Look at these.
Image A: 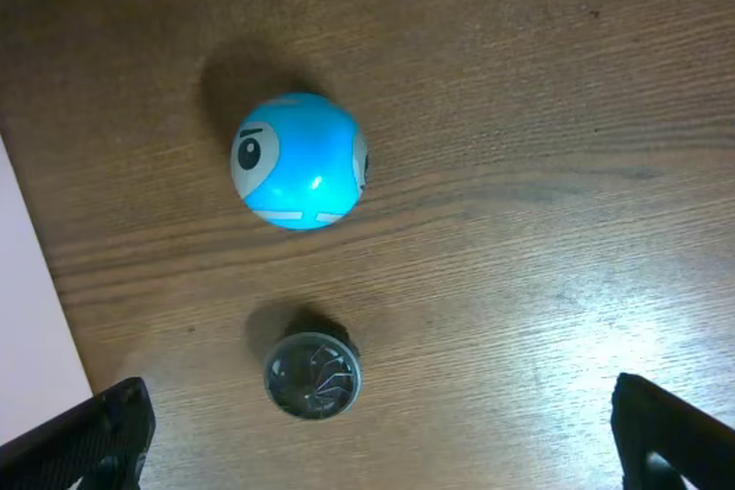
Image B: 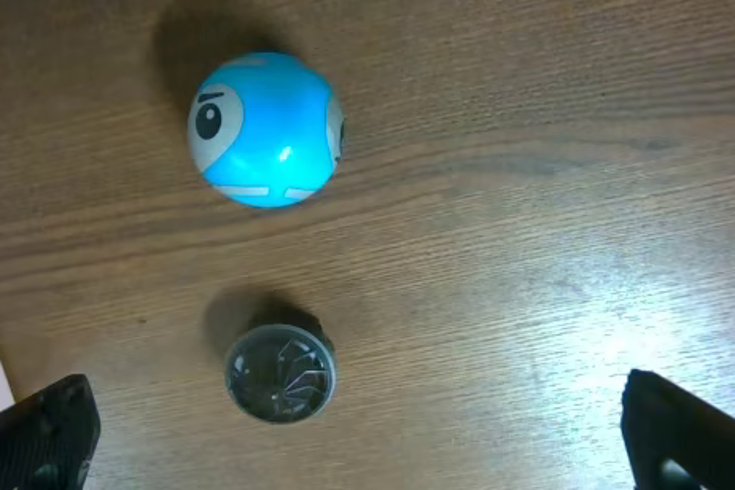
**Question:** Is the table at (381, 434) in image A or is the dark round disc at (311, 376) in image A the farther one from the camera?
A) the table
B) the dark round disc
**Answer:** A

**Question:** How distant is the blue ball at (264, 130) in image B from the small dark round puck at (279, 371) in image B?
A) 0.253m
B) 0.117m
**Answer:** B

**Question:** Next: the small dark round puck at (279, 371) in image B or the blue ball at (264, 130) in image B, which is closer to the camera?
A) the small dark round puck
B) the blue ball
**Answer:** B

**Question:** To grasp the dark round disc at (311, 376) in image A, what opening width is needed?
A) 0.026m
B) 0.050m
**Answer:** B

